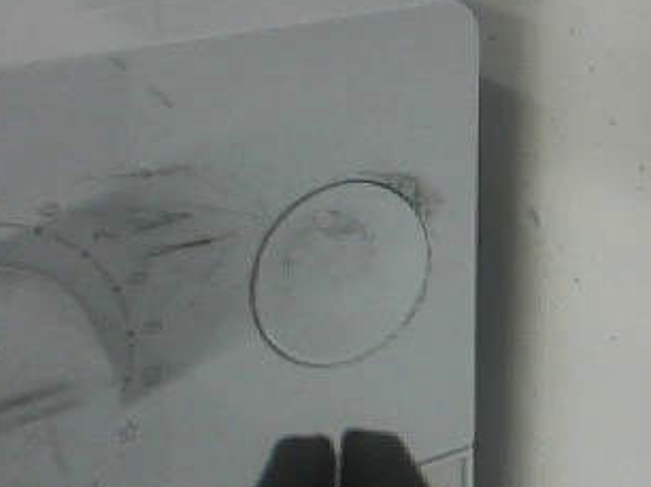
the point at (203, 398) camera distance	18.5 cm.
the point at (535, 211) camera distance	21.1 cm.
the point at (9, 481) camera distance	15.5 cm.
